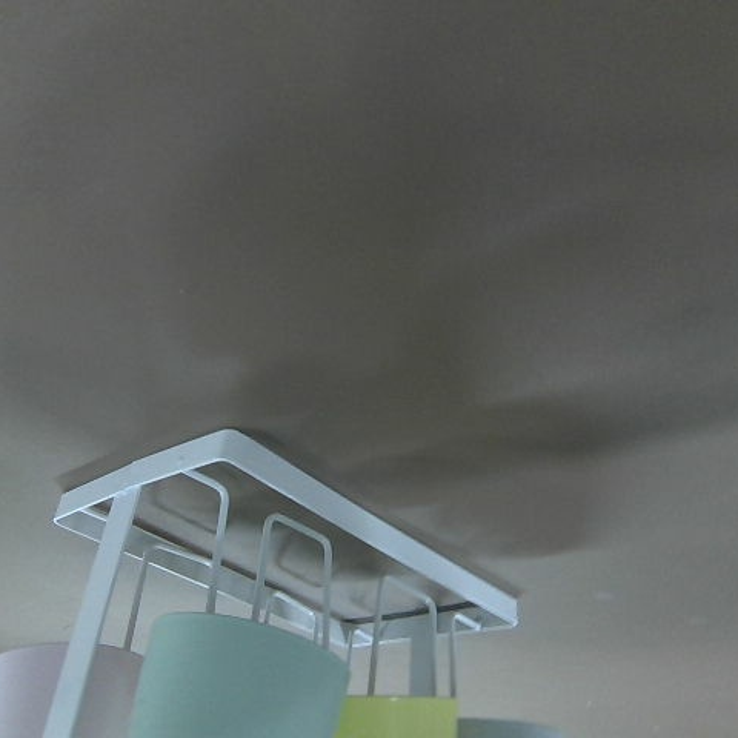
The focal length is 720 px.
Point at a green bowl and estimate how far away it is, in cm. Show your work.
Pixel: (222, 677)
Endpoints: (142, 675), (348, 675)
Size in pixels = 348 - 142 = 206 px
True size ≈ 7.1 cm
Distance = focal length × true size / size in pixels = 720 × 7.1 / 206 = 24.8 cm
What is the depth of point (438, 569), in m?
0.364
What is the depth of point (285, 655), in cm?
23.5
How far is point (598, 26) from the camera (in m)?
0.143
